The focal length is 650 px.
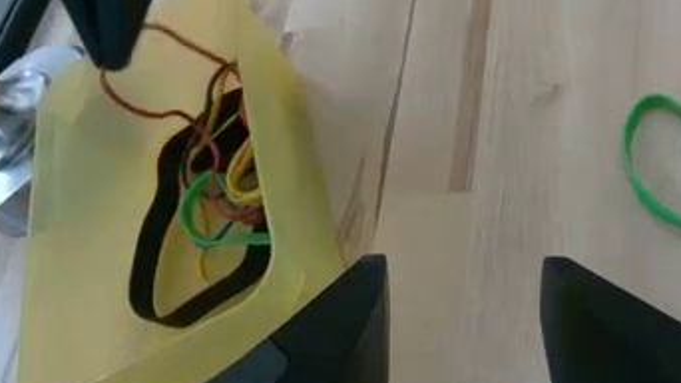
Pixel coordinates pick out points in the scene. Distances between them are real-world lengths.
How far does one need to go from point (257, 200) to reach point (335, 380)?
0.23 m

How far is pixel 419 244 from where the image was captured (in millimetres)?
274

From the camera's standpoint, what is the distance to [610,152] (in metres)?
0.24

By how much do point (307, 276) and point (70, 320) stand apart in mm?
127

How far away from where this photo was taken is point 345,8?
0.36 meters

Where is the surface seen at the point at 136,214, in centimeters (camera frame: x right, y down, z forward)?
(-10.8, 1.2, 35.9)

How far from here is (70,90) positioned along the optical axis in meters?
0.36

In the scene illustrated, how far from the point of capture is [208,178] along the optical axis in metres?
0.34

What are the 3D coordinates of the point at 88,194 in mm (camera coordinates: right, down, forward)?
(-131, 1, 354)

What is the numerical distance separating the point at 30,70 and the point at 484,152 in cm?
31.8

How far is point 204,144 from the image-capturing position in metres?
0.35

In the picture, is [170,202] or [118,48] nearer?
[118,48]

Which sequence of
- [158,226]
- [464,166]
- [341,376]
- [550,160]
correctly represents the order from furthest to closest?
[158,226]
[464,166]
[550,160]
[341,376]

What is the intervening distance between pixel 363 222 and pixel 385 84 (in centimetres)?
7.4

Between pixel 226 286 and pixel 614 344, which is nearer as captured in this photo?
pixel 614 344

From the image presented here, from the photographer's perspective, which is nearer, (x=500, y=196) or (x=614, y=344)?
(x=614, y=344)

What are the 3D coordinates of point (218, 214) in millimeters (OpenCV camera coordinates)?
(-60, 11, 331)

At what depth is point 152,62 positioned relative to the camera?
36.0cm

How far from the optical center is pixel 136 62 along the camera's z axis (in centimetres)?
35.8

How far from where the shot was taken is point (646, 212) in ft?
0.75

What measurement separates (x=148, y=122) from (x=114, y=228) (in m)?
0.07

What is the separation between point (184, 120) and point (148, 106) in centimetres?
2.5

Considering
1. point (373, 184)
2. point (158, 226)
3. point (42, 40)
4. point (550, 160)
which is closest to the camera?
point (550, 160)
